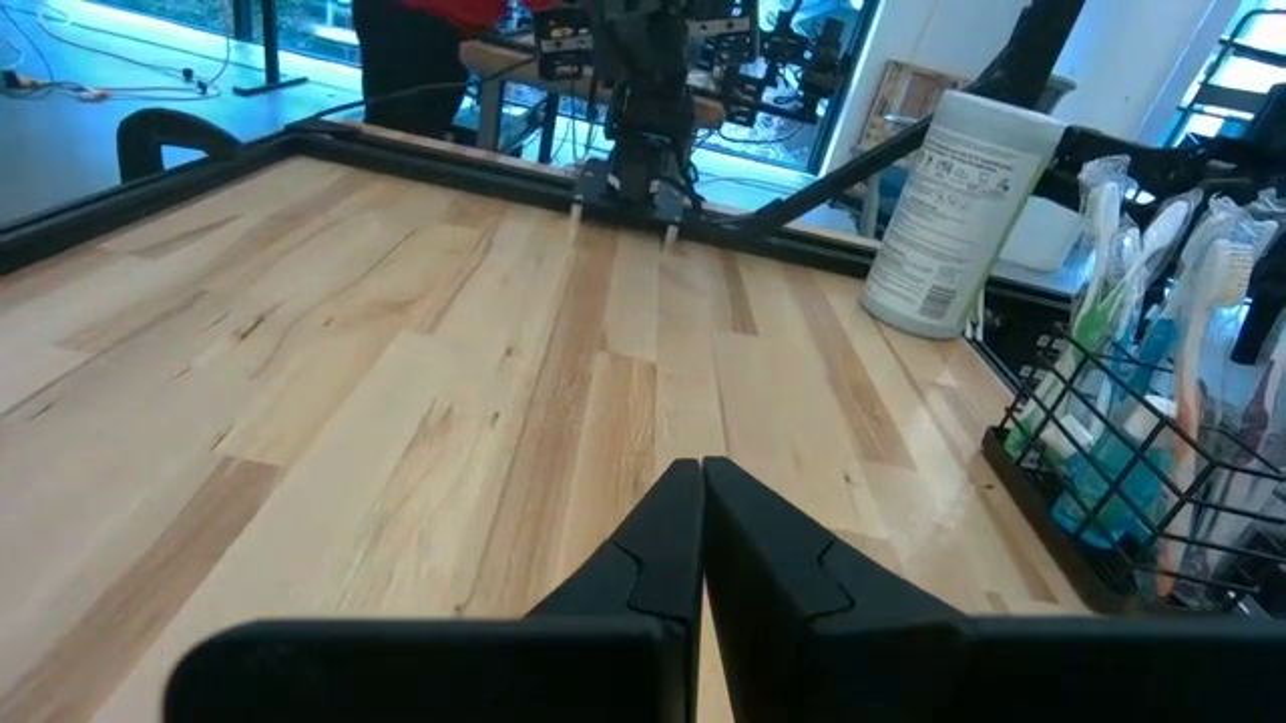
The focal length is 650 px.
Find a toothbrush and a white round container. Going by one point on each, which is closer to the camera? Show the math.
Toothbrush: pixel (1220, 282), depth: about 29.4 cm
White round container: pixel (989, 147), depth: about 54.8 cm
Depths: 29.4 < 54.8
Closer to the camera: toothbrush
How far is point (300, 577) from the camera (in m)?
0.258
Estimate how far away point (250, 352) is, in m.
0.378
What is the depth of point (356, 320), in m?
0.435
